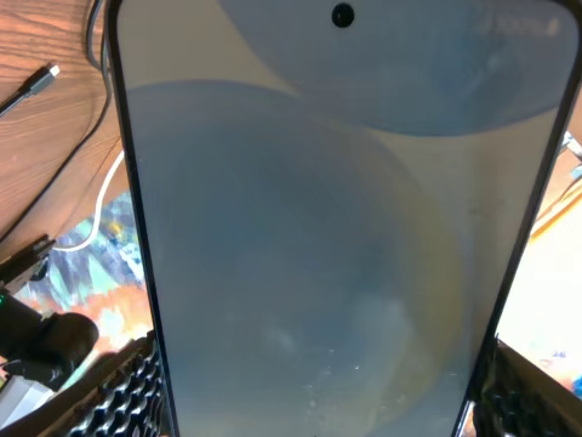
Prompt: What's the length of the vector from the surface at 491,317 to the surface at 354,361?
A) 29mm
B) 17mm
Response: A

Prompt: How far into the scene is the surface at 406,395, counting from the camera?
A) 370mm
B) 86mm
C) 179mm
Response: B

Prompt: Range to the surface at 173,245?
A) 129mm
B) 78mm
C) 29mm
D) 47mm
Response: B

Prompt: I'm wondering how far the surface at 173,245 is from the surface at 468,312.
A) 43mm
B) 60mm
Response: B

